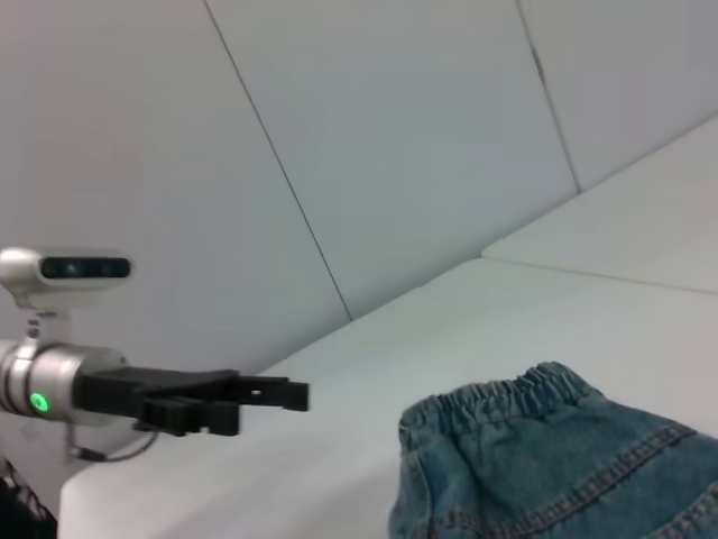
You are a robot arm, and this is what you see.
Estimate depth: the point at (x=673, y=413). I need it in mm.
451 millimeters
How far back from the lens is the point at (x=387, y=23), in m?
0.848 meters
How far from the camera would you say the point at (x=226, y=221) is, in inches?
32.2 inches
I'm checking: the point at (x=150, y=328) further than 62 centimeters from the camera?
yep
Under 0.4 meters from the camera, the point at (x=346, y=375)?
nope
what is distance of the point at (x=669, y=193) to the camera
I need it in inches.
33.7 inches
